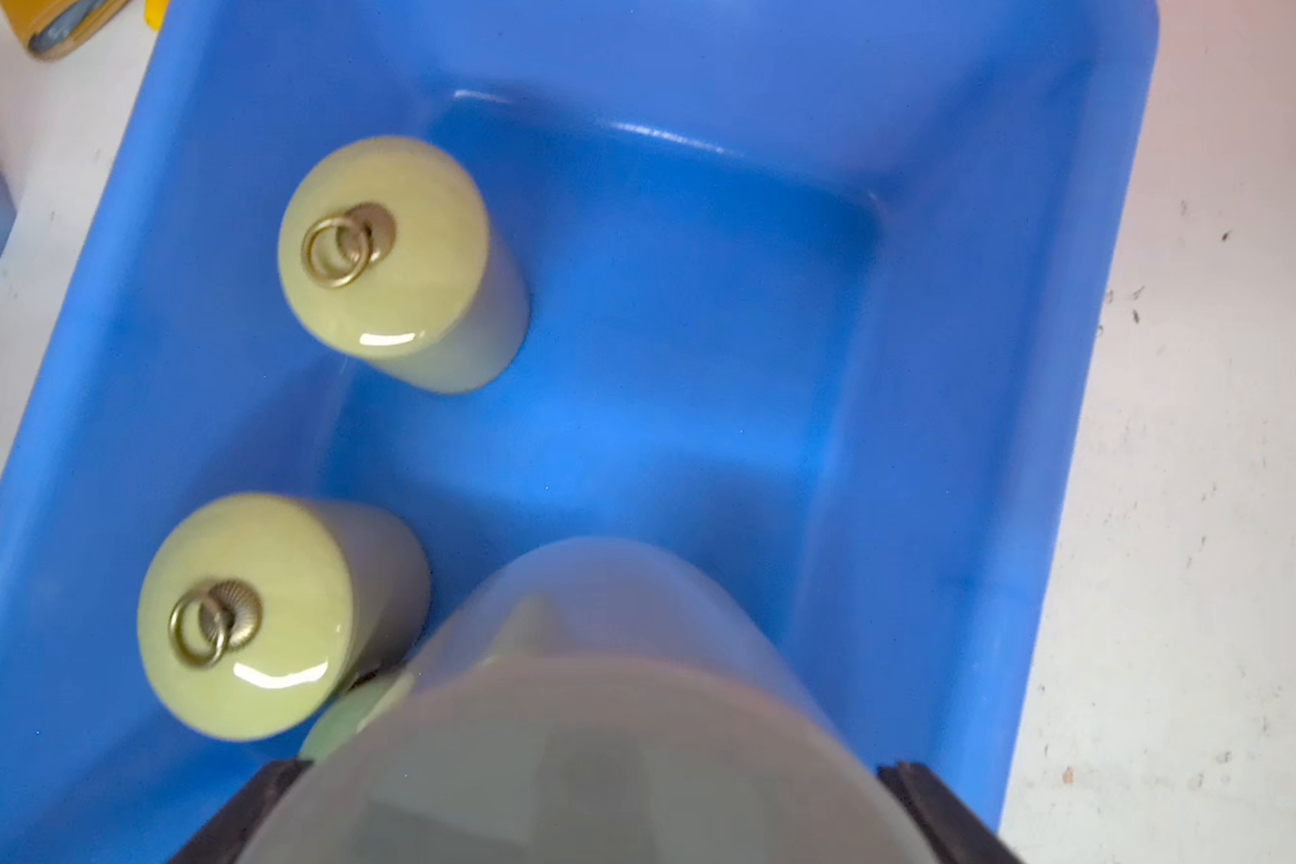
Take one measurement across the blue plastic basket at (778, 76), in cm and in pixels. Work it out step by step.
Real span ≈ 31.5 cm
Edges: (44, 364), (1048, 568)
Apparent span = √((1048 − 44)² + (568 − 364)²) = 1025 px
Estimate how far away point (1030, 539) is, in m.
0.180
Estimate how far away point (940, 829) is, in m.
0.081
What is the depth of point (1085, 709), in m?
0.287
